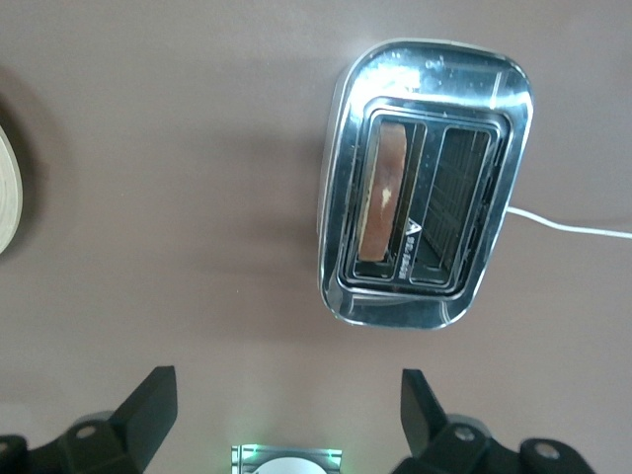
With depth held fixed, what translation aligns the gripper with the toaster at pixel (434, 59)?
Options: left: 10 cm, up: 18 cm | right: 10 cm, down: 18 cm | left: 10 cm, down: 18 cm | right: 10 cm, up: 18 cm
right: 10 cm, up: 18 cm

The bread: lateral and vertical shift needed to align the TCP?
Options: right: 6 cm, down: 8 cm | left: 6 cm, up: 8 cm | left: 6 cm, down: 8 cm | right: 6 cm, up: 8 cm
right: 6 cm, up: 8 cm

Please report the distance between the lens and the toaster.
Options: 42 cm | 28 cm | 19 cm | 63 cm
28 cm

Give the along-axis distance from the fingertip plane to the bread.
Options: 6 cm | 11 cm
11 cm

